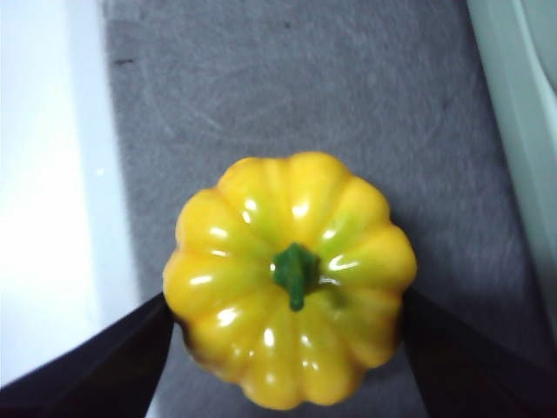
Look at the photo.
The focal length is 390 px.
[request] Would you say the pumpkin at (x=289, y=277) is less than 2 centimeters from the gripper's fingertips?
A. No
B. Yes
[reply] A.
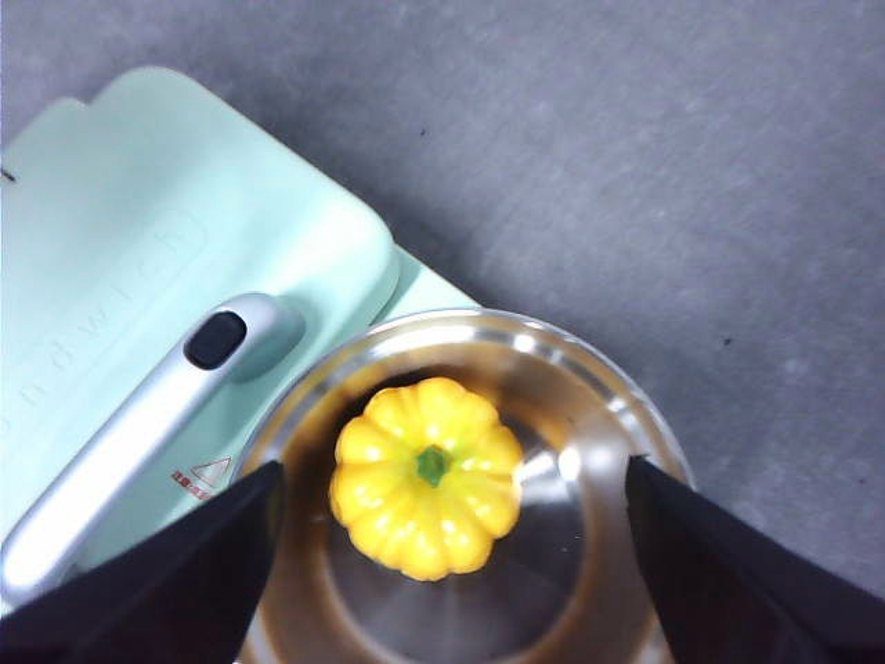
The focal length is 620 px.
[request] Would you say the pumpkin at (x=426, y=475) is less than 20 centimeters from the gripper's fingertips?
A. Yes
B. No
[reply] A.
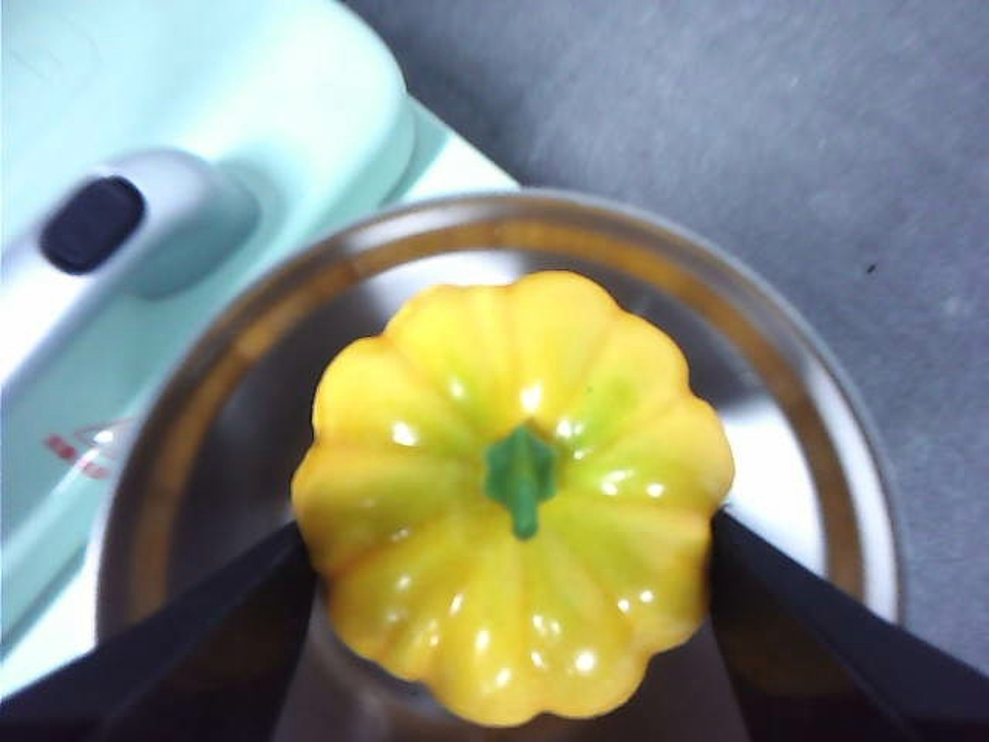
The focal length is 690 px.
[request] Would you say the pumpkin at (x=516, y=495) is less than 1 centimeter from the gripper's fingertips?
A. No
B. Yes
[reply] A.
